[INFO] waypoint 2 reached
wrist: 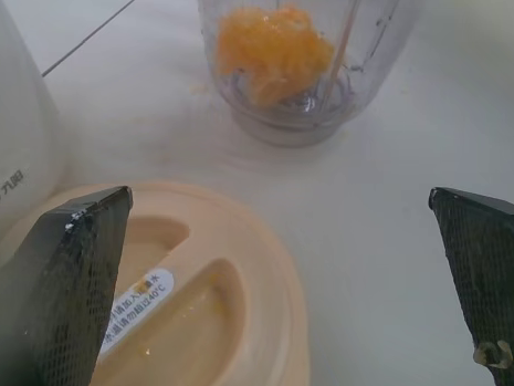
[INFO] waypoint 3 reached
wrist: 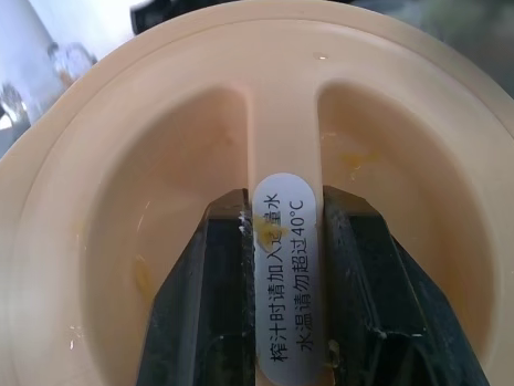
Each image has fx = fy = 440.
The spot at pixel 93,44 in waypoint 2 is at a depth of 0.29 m.
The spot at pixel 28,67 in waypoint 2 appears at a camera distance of 0.18 m.
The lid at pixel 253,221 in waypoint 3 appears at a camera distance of 0.09 m.
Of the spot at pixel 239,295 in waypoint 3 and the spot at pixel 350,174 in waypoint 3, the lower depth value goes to the spot at pixel 239,295 in waypoint 3.
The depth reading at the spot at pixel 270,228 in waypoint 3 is 0.09 m.
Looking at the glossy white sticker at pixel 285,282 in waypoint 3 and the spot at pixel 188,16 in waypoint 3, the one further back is the spot at pixel 188,16 in waypoint 3.
